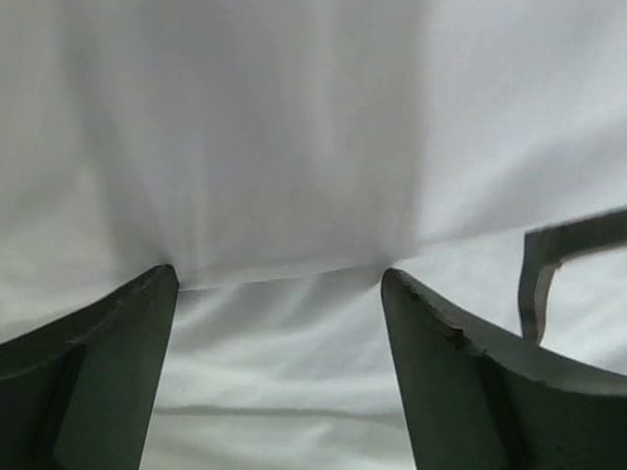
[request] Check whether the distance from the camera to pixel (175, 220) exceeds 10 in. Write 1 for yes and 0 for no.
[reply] 0
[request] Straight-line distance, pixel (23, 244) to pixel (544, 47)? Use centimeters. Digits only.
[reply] 15.3
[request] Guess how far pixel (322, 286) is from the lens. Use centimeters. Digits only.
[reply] 15.5
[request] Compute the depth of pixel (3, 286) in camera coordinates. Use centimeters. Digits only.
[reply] 14.2
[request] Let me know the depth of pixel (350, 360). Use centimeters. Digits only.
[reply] 17.1
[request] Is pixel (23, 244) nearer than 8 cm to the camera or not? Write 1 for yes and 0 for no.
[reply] 0
